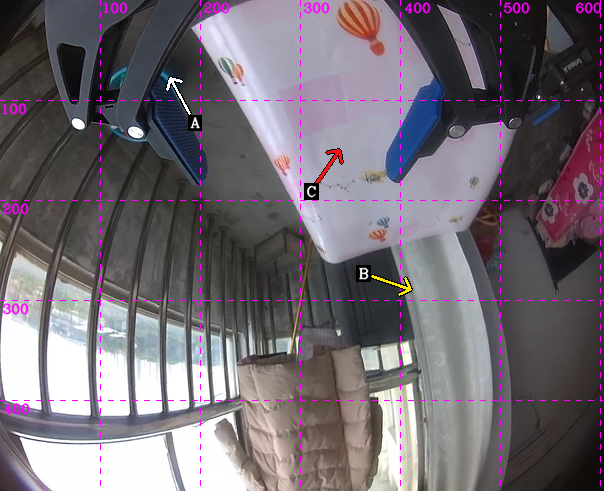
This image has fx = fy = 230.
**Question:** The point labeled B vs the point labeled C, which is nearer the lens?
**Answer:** point labeled C

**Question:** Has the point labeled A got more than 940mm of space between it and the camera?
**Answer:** No.

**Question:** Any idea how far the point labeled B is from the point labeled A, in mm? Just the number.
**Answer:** 1207

